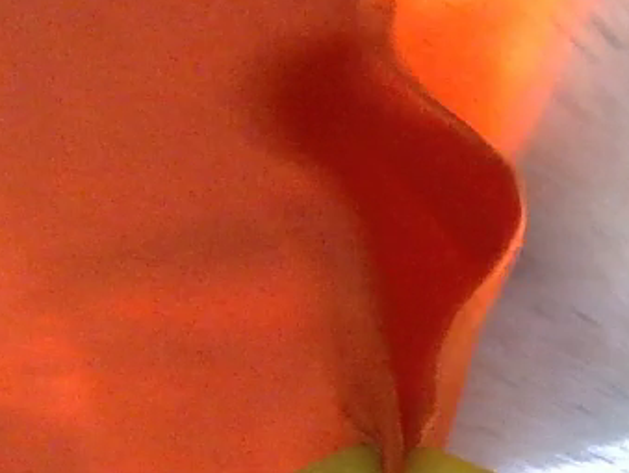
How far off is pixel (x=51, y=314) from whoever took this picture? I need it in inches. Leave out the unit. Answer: 7.7
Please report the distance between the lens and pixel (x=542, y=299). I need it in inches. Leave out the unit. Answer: 5.6
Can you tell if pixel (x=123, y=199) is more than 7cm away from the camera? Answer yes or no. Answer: Yes
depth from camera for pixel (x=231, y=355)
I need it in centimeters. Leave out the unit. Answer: 17.7
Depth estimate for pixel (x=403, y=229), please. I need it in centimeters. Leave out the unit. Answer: 14.6
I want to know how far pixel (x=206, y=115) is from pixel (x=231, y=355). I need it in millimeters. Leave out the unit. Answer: 57
